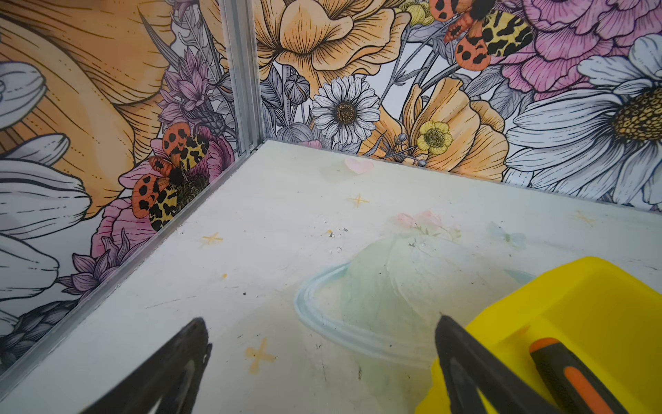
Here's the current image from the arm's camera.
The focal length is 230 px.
The yellow bin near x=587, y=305 lies ahead of the gripper tips, along the gripper axis, by 0.06 m.
With the gripper as reference, the yellow bin sits to the right.
